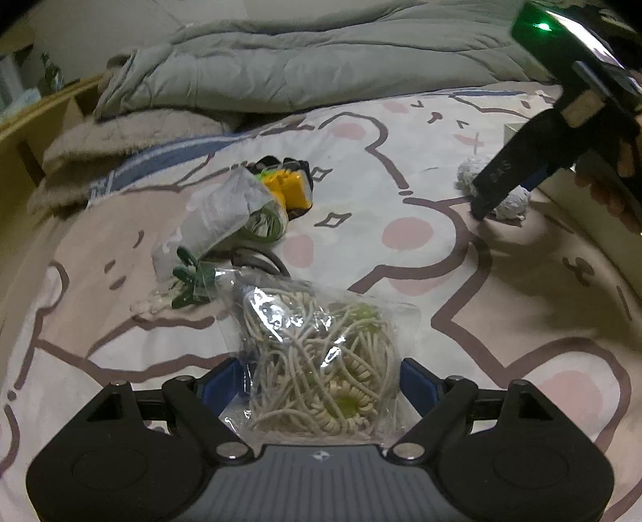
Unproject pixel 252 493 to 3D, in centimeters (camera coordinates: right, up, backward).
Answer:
(-1.3, -3.8, -4.7)

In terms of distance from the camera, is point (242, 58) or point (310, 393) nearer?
point (310, 393)

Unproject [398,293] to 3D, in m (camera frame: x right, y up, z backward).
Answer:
(0.055, 0.000, -0.208)

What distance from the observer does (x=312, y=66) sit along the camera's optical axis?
0.514 meters

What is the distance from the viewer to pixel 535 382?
0.452ft

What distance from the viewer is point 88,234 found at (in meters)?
0.348

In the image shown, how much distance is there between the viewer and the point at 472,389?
89 mm

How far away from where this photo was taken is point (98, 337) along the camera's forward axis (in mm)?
222

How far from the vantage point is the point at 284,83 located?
51.2cm

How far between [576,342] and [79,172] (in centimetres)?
80.2

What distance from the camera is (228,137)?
1.543ft

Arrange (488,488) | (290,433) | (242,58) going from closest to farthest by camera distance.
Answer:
(488,488)
(290,433)
(242,58)

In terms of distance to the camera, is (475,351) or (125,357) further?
(125,357)

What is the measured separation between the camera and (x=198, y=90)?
45.9cm

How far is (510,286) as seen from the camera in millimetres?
191

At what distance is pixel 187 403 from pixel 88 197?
620 mm

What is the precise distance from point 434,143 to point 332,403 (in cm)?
36.3

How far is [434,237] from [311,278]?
0.355 ft

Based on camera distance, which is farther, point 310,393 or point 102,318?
point 102,318

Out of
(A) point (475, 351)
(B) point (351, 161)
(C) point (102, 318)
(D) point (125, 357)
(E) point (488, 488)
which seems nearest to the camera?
(E) point (488, 488)

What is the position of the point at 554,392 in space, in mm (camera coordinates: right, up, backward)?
(137, -58, -130)

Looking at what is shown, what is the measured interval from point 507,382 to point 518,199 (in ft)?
0.551

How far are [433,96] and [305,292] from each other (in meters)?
0.469
